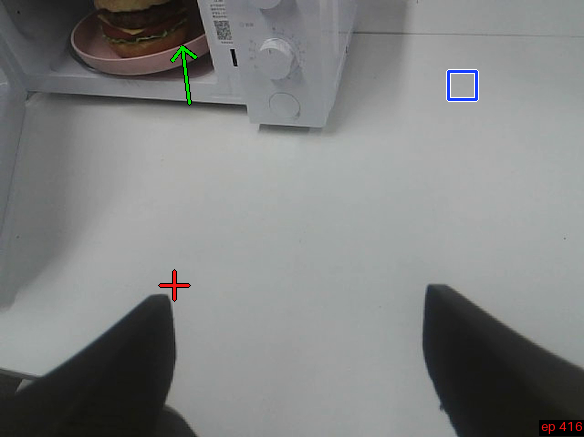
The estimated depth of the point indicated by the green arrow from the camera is 52.1 centimeters.
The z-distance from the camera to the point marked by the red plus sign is 41.7 centimeters.
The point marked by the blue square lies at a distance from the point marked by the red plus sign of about 41.6 centimeters.
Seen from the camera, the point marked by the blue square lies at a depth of 57.0 centimeters.
